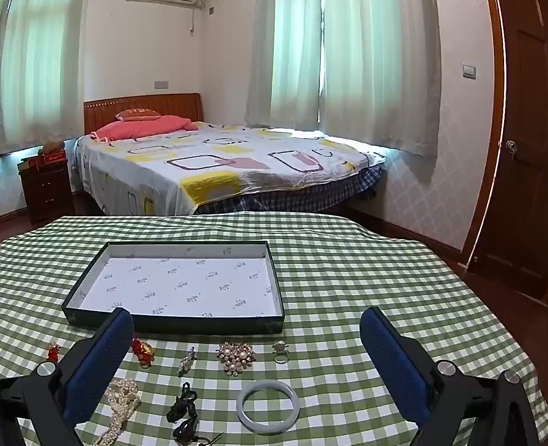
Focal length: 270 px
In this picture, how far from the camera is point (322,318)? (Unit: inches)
around 15.6 inches
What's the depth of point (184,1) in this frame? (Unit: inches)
around 88.7 inches
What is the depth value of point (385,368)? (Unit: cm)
around 8.6 centimeters
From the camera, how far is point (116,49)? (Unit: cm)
around 204.0 centimeters
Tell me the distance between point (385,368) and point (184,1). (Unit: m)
around 3.539 meters
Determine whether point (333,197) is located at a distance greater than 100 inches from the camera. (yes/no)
no
